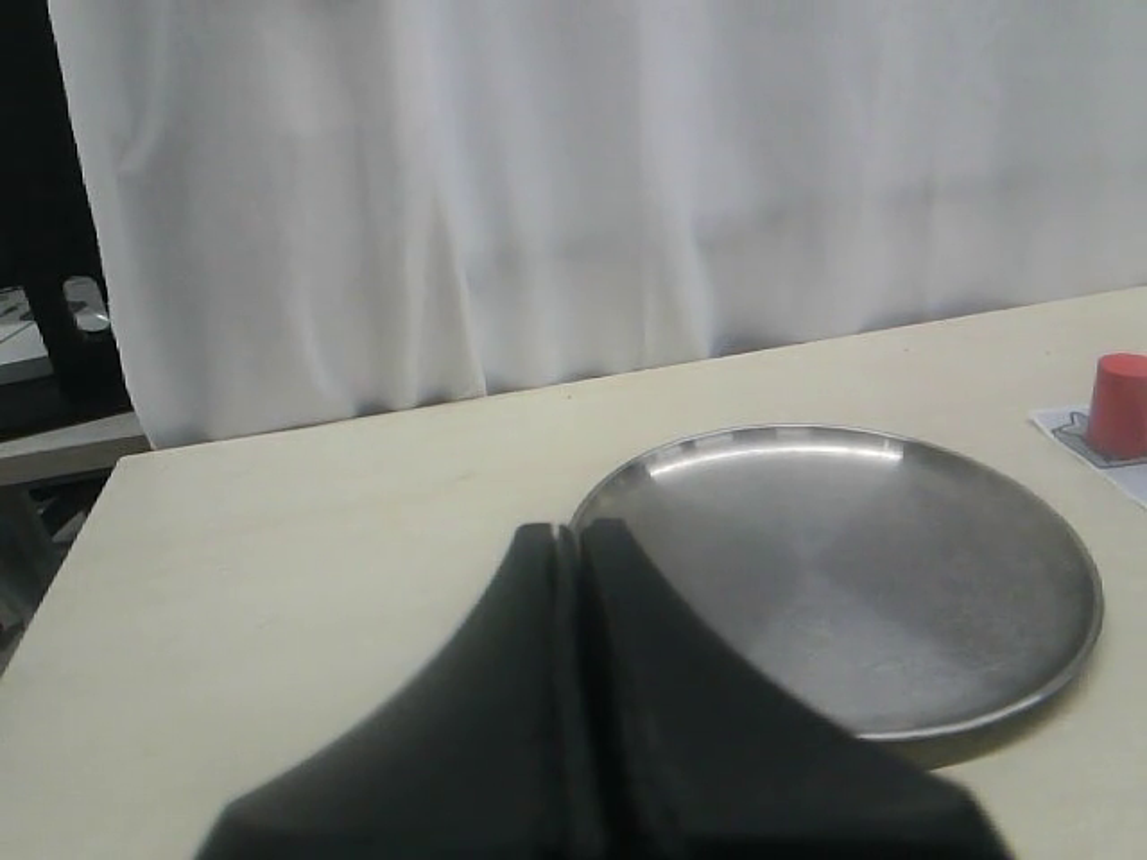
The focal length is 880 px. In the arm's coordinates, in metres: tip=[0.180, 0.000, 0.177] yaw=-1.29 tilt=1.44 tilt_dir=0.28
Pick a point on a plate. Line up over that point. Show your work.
Plate: pixel (861, 574)
Going straight down, the gripper lands: below the image
Error right in the image: about 0.134 m
Error up in the image: about 0.254 m
Image right, in the arm's axes = (cos(yaw), sin(yaw)) = (cos(-1.29), sin(-1.29)) = (0.277, -0.961)
Image up, in the arm's axes = (-sin(yaw), cos(yaw)) = (0.961, 0.277)
Move = error right * image right + error up * image up = 0.134 * (0.277, -0.961) + 0.254 * (0.961, 0.277) = (0.281, -0.058) m
New position = tip + move = (0.180, 0.000) + (0.281, -0.058) = (0.461, -0.058) m
Distance to move = sqrt(0.281^2 + (-0.058)^2) = 0.287 m
Lined up already (within 0.02 m)? 0.287 >= 0.02, so no
